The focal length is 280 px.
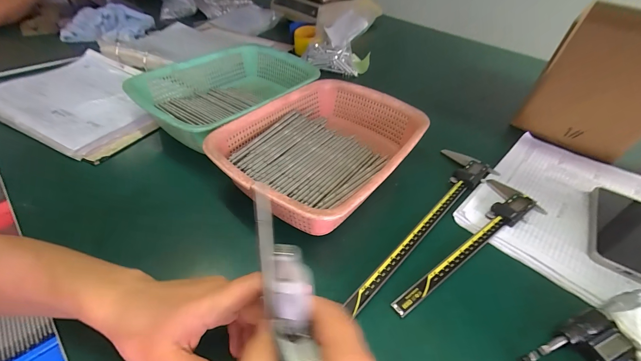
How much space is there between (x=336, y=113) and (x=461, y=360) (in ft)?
1.36

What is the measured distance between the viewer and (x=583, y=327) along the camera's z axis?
10.61 inches

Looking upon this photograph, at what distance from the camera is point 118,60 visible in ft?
1.84

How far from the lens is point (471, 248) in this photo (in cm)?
34.4

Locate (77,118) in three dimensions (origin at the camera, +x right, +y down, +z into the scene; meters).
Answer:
(-0.390, -0.100, 0.449)

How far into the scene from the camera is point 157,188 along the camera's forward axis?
15.52 inches

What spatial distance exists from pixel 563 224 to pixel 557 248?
48 mm

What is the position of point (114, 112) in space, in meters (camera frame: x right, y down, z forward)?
(-0.352, -0.116, 0.477)

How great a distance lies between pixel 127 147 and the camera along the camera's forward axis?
1.420 feet

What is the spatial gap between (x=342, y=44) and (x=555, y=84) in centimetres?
46.2

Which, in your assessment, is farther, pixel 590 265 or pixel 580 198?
pixel 580 198

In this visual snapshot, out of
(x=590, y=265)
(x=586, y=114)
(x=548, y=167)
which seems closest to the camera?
(x=590, y=265)

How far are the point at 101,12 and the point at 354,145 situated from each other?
0.74 m

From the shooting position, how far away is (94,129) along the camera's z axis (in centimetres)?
43.5

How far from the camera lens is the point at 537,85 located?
513mm

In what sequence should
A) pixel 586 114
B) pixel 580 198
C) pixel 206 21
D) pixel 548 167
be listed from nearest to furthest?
pixel 580 198 < pixel 548 167 < pixel 586 114 < pixel 206 21

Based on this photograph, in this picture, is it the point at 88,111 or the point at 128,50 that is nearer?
the point at 88,111

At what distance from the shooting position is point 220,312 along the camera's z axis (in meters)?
0.19

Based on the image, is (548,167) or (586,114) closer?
(548,167)

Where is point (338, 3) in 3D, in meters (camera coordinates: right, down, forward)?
(0.051, -0.489, 0.773)

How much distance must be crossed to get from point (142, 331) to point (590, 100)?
0.73 m

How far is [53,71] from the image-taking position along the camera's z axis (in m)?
0.54

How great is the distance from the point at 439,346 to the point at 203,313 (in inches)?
8.70
